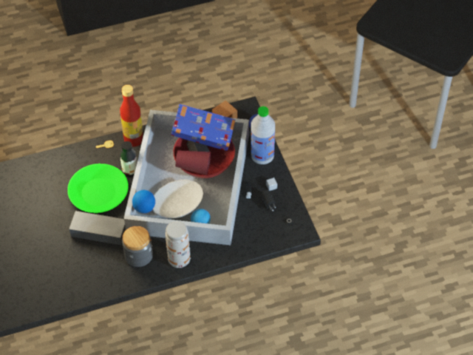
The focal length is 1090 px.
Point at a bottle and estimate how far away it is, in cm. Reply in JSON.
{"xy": [131, 117], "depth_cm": 318.1}
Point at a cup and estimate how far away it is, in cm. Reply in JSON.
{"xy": [194, 161], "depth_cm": 312.4}
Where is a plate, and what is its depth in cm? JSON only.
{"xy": [97, 188], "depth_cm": 319.4}
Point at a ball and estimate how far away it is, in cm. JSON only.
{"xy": [143, 201], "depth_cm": 303.7}
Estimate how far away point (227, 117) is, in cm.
321.9
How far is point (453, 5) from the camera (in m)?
4.223
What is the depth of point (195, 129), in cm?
318.7
